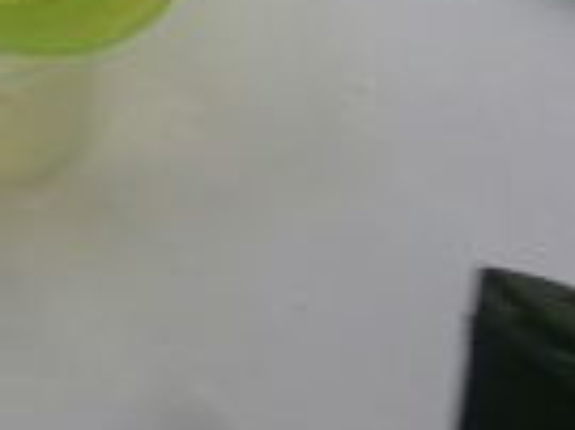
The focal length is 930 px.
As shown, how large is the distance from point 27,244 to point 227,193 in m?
0.04

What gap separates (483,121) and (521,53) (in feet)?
0.07

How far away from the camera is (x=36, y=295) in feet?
0.52

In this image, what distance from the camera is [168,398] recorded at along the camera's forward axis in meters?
0.15

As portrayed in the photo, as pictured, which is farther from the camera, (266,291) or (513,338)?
(266,291)

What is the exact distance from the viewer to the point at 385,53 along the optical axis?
201 mm

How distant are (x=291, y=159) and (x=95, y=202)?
1.52 inches

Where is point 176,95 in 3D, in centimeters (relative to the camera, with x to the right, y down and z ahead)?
(-2.3, -2.4, 18.9)

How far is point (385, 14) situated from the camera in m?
0.21

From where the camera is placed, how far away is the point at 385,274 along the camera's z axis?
0.17 meters

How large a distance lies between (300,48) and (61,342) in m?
0.08

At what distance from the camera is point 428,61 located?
0.660 feet

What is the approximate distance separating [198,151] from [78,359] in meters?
0.05

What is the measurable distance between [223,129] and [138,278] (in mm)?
38

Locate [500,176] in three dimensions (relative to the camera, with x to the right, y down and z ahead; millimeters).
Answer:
(38, -7, 186)

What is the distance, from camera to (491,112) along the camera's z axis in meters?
0.20

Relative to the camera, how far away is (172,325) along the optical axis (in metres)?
0.16

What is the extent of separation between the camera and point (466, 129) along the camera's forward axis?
192mm

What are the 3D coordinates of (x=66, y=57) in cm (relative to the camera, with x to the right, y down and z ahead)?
(-2.9, -2.1, 11.9)
